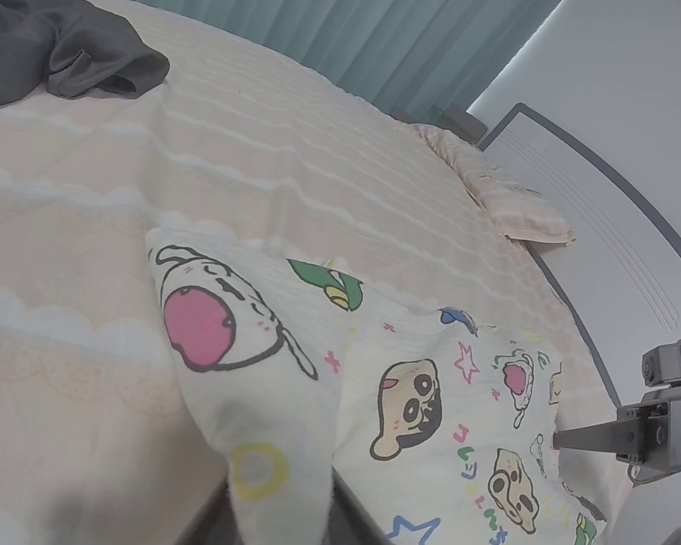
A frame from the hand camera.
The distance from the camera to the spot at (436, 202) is 0.542 metres.
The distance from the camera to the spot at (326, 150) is 0.372 metres.
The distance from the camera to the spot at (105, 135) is 0.154 metres.
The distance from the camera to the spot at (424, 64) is 1.381 metres.
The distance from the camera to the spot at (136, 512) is 0.057 metres.
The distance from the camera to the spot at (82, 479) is 0.052 metres.
